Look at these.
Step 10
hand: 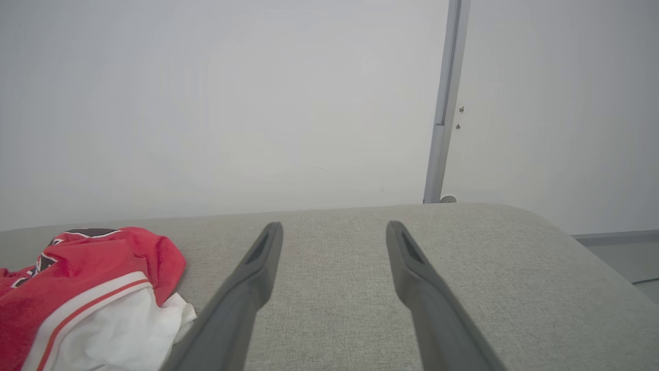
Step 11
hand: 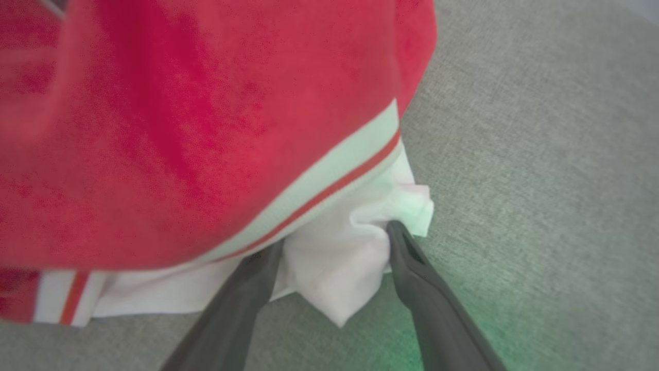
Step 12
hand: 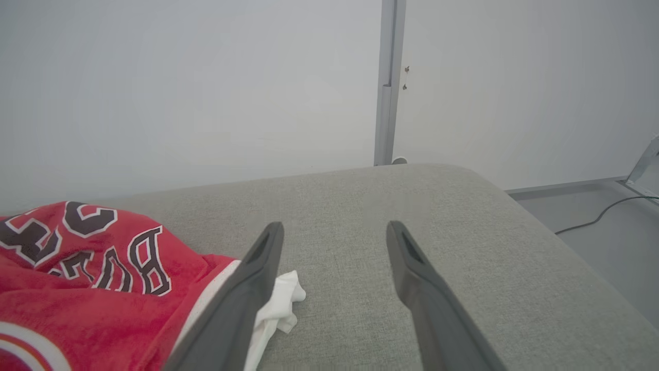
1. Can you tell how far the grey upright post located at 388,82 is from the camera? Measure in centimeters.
I'd estimate 55.3 cm.
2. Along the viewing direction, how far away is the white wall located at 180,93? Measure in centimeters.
The depth is 47.4 cm.
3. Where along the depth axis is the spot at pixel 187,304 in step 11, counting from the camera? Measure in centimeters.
Roughly 9.5 cm.
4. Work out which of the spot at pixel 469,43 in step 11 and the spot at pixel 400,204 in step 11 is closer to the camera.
The spot at pixel 400,204 in step 11 is closer to the camera.
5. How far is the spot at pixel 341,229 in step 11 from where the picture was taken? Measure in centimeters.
About 9.0 cm from the camera.
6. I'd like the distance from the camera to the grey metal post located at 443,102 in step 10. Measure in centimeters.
54.4 cm from the camera.
